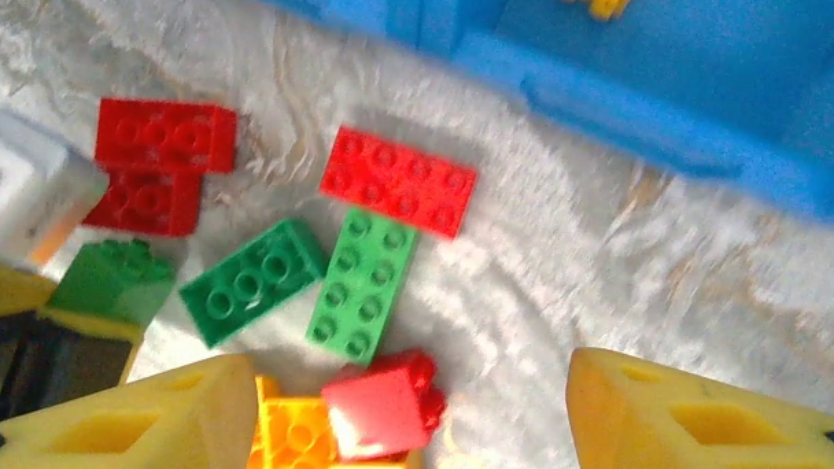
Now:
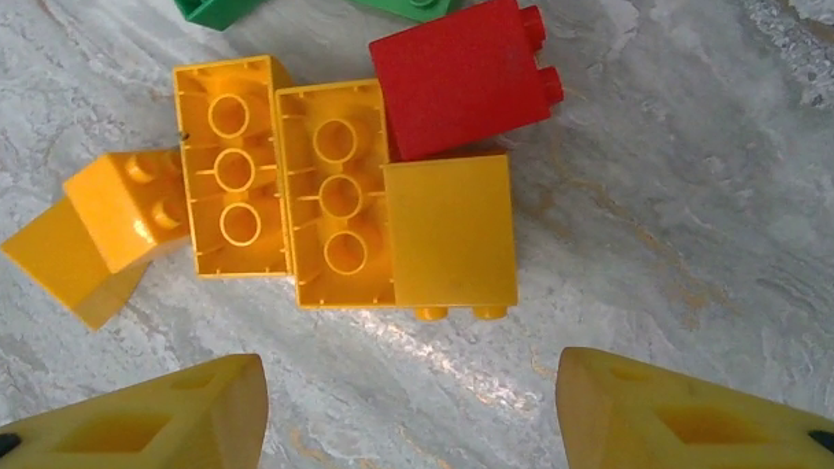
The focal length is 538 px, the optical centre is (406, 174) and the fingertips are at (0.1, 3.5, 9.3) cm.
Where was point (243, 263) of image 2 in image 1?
out of view
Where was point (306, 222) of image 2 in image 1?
out of view
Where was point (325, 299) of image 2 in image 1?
out of view
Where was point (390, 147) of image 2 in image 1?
[334, 450]
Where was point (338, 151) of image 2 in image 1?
[302, 443]
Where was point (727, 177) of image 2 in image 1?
[558, 462]
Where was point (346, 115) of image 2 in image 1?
[307, 422]
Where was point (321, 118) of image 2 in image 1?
[292, 421]
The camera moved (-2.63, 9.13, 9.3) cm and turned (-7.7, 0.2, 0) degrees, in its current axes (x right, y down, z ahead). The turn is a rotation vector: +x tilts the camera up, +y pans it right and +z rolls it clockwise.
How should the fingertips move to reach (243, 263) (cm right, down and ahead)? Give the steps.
Match in image 1: out of view, so can't triangulate
Estimated depth ≈ 16.0 cm
Right of the camera = (x - centre x) · depth / focal length = (243 - 406) · 16.0 / 538 = -4.8 cm
Down from the camera = (y - centre y) · depth / focal length = (263 - 174) · 16.0 / 538 = 2.6 cm
Offset = (right, down, depth) - fingertips = (-4.8, 2.6, 16.0) - (0.1, 3.5, 9.3) = (-4.9, -0.9, 6.7) cm
Is that point where the fingertips would close? no
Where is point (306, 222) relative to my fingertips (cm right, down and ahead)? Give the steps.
Match in image 1: out of view, so can't triangulate
Estimated depth ≈ 15.5 cm
Right of the camera = (x - centre x) · depth / focal length = (306 - 406) · 15.5 / 538 = -2.9 cm
Down from the camera = (y - centre y) · depth / focal length = (222 - 174) · 15.5 / 538 = 1.4 cm
Offset = (right, down, depth) - fingertips = (-2.9, 1.4, 15.5) - (0.1, 3.5, 9.3) = (-3.0, -2.1, 6.2) cm
Is that point where the fingertips would close? no
